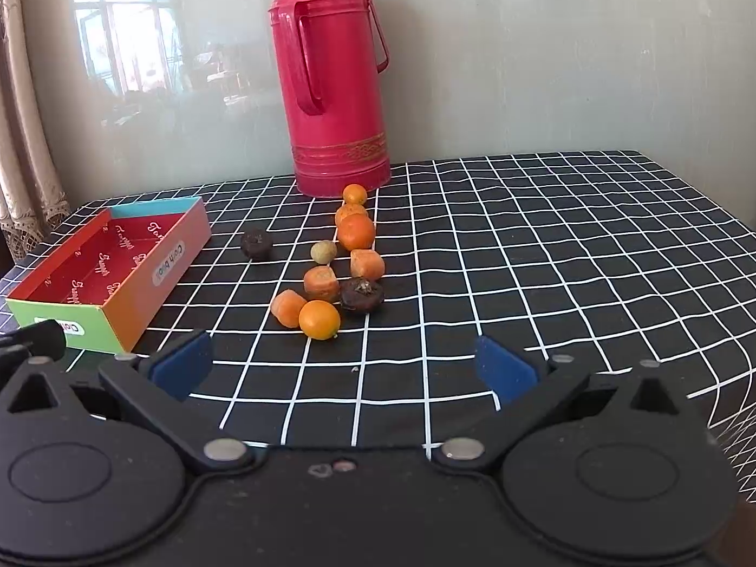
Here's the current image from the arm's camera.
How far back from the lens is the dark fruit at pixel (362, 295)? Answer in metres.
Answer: Maybe 0.333 metres.
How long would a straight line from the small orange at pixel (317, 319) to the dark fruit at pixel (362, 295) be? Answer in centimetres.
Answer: Roughly 4.7 centimetres.
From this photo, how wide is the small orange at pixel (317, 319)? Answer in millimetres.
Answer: I'd estimate 33 millimetres.
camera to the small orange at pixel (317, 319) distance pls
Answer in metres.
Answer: Estimated at 0.306 metres.
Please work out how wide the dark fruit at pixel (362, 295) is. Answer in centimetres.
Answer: Around 3.7 centimetres across.
